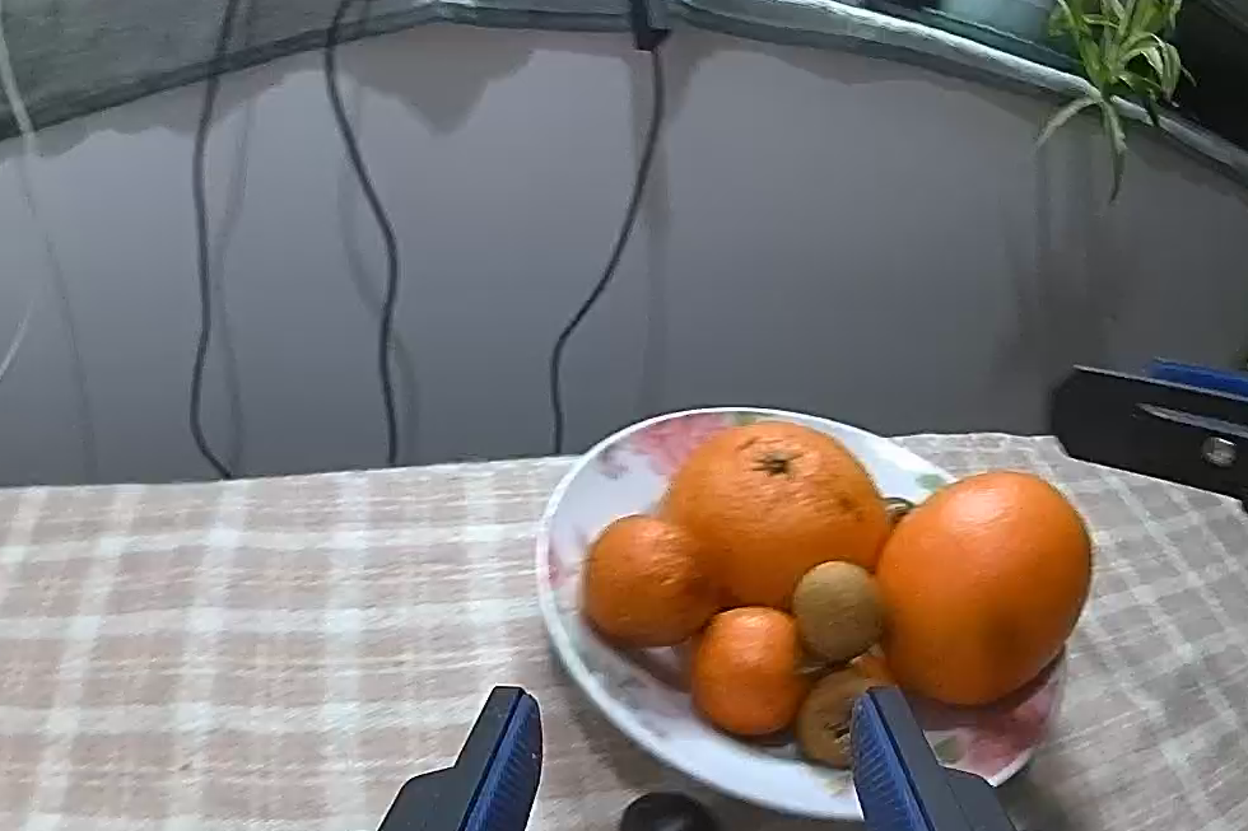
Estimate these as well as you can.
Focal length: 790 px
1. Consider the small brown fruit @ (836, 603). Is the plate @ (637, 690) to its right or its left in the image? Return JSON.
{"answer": "left"}
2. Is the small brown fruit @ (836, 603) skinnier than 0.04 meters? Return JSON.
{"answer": true}
